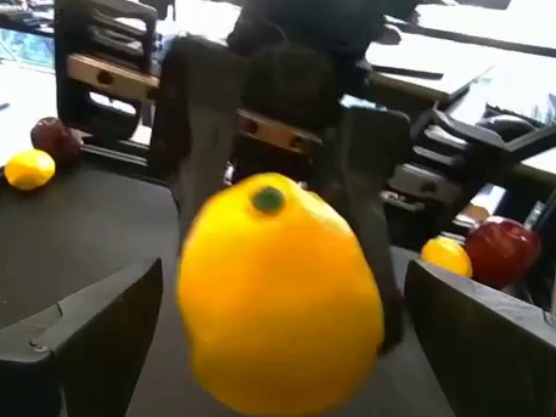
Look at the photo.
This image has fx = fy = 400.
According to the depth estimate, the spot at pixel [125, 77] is 16.0 centimeters from the camera.
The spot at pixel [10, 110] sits 275.2 centimeters from the camera.
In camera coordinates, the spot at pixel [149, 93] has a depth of 16.3 centimeters.
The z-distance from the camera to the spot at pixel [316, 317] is 8.7 centimeters.
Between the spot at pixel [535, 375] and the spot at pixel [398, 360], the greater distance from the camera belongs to the spot at pixel [398, 360].
